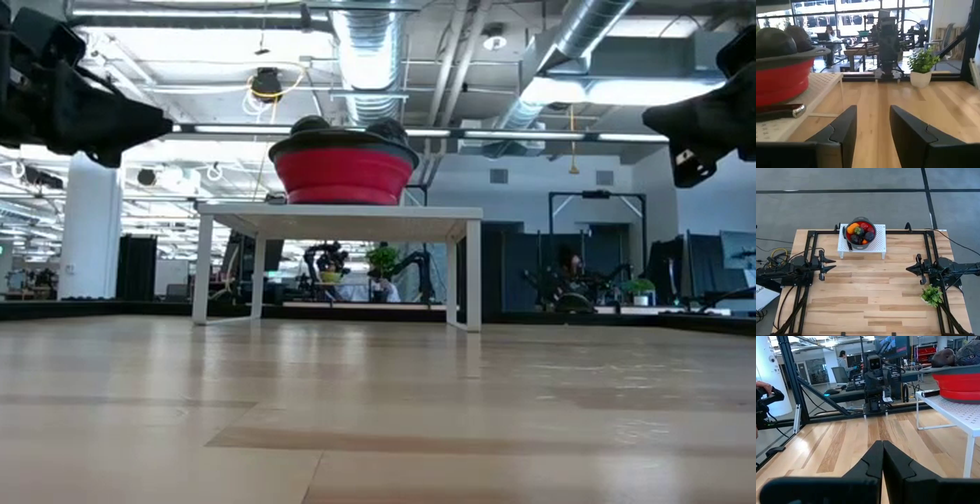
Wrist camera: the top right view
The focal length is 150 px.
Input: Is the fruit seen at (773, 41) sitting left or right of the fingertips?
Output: Left.
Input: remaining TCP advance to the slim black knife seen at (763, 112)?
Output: 8.3 centimeters.
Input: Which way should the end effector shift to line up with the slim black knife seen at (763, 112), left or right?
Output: Left.
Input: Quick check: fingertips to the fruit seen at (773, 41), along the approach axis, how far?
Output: 11.0 centimeters.
